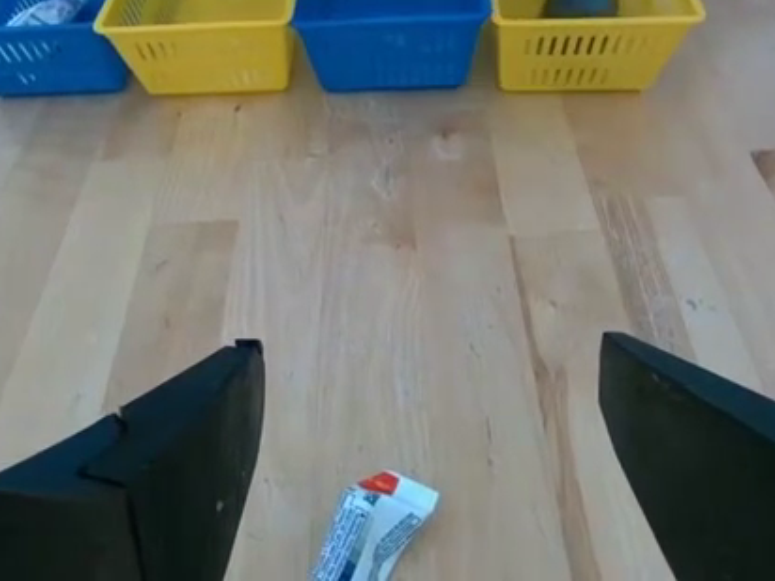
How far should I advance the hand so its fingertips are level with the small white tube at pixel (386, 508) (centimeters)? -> 7.4
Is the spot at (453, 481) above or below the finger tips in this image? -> below
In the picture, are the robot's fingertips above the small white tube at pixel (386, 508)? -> yes
